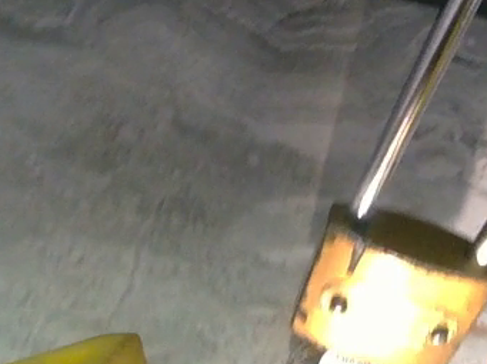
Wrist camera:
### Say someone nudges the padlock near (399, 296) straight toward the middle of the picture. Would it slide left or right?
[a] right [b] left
[b]

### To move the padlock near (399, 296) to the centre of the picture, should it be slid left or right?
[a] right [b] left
[b]

